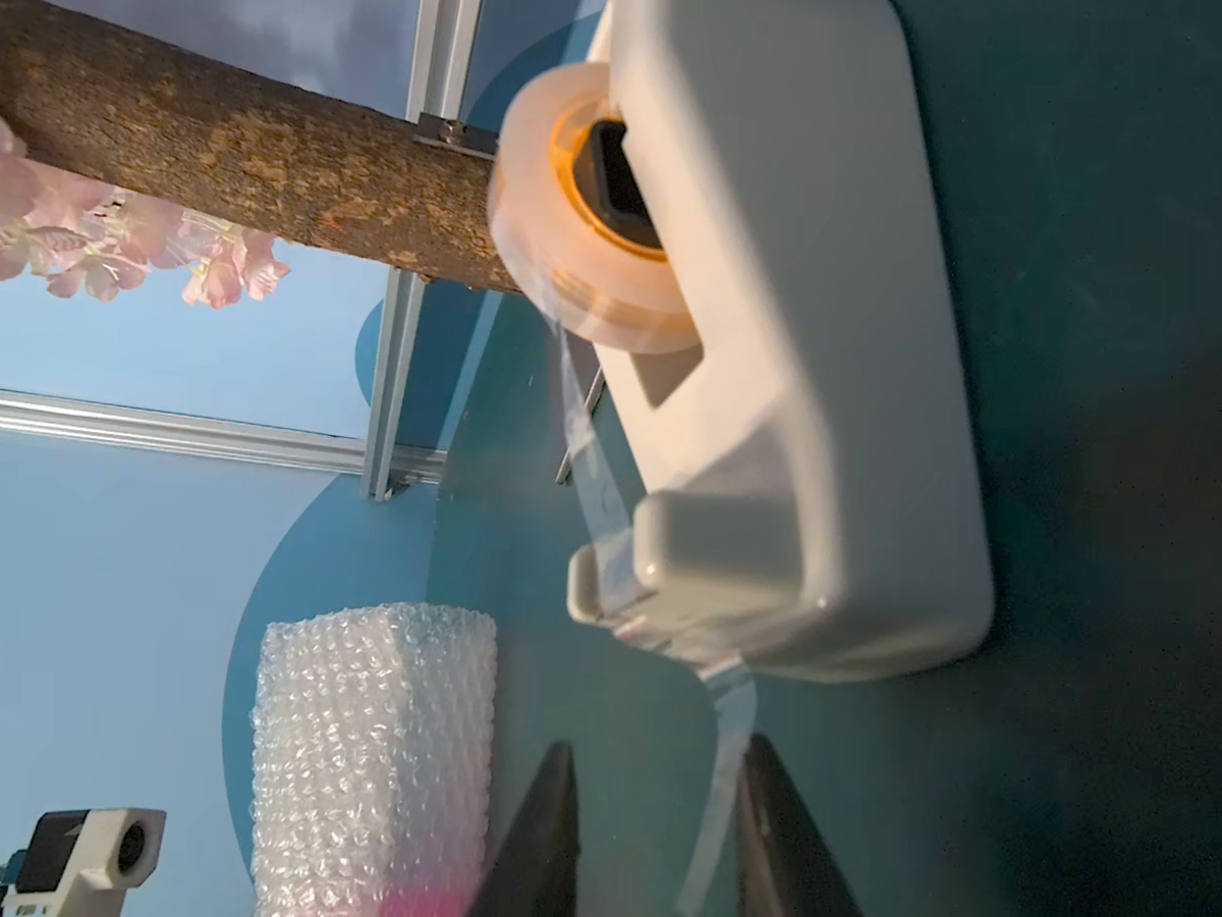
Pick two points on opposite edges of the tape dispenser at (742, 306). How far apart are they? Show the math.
True size: about 5.7 cm
Endpoints: (575, 336), (947, 271)
Size in the image = sqrt((947 - 575)^2 + (336 - 271)^2) = 378 px
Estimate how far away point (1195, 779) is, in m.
0.066
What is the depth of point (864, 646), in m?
0.085
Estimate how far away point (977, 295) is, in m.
0.100
